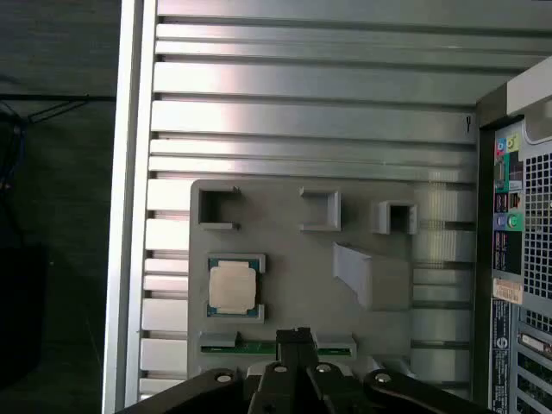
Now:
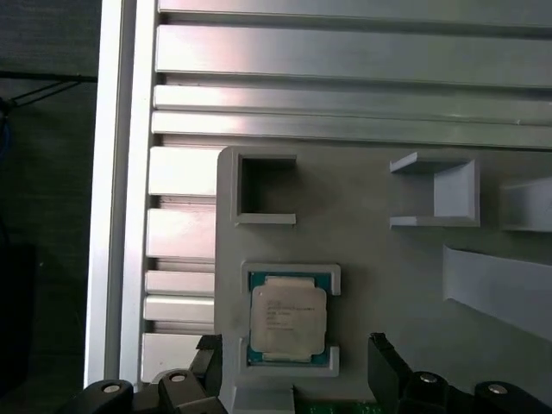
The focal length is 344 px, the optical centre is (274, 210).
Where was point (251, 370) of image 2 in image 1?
[209, 319]
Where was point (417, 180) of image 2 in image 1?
[319, 200]
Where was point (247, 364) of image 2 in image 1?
[207, 315]
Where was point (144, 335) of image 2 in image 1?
[144, 299]
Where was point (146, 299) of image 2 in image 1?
[145, 277]
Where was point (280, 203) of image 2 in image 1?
[230, 215]
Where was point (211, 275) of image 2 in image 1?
[186, 261]
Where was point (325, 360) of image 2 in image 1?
[255, 313]
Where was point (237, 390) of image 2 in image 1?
[202, 333]
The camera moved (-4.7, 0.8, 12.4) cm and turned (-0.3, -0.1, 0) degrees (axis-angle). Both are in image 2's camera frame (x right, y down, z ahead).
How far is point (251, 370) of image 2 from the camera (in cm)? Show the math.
In image 1: (209, 319)
Lens distortion: small
With the camera's turn undone = (209, 319) rotated by (0.3, 0.1, 0) degrees = (210, 317)
Disparity in y = 317 - 370 = -53 px
Pixels from centre = 317 - 210 = 107 px
Depth = (focal length · move down - pixels from centre · move ahead) / disparity = (344 · 0.8 - 107 · 12.4) / (-53) = (275.2 - 1326.8) / (-53) = -1051.6 / (-53) = 19.8 cm
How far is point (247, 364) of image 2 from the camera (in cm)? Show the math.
In image 1: (207, 315)
Lens distortion: small
With the camera's turn undone = (207, 315) rotated by (0.3, 0.1, 0) degrees = (208, 313)
Disparity in y = 313 - 364 = -51 px
Pixels from centre = 313 - 210 = 103 px
Depth = (focal length · move down - pixels from centre · move ahead) / disparity = (344 · 0.8 - 103 · 12.4) / (-51) = (275.2 - 1277.2) / (-51) = -1002 / (-51) = 19.6 cm
